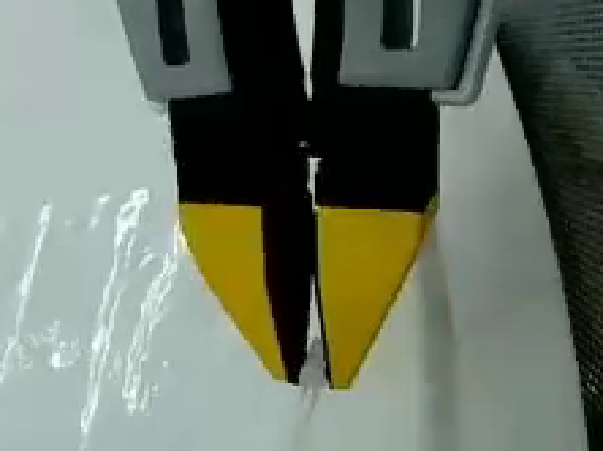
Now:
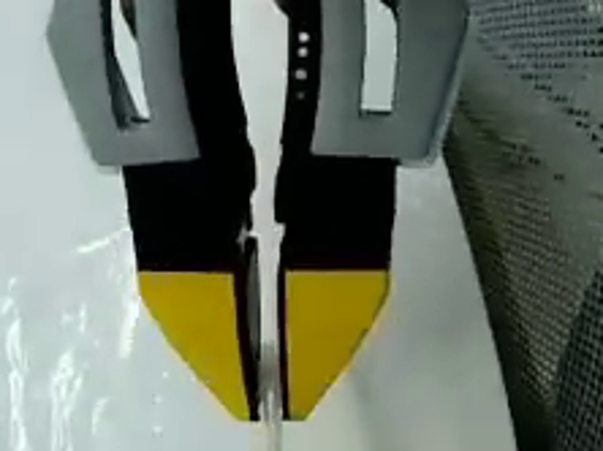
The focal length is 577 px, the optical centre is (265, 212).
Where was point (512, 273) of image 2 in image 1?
[588, 277]
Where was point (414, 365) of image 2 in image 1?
[492, 360]
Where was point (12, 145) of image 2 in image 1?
[95, 121]
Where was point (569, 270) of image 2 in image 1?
out of view
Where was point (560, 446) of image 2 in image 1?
out of view
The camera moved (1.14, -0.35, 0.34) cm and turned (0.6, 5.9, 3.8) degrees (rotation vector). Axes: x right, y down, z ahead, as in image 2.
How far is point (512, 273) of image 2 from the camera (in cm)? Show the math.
In image 1: (588, 277)
Lens distortion: too large to triangulate
Depth ≈ 20.6 cm
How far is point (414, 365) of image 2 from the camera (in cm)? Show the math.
In image 1: (492, 360)
Lens distortion: too large to triangulate
Depth ≈ 18.5 cm
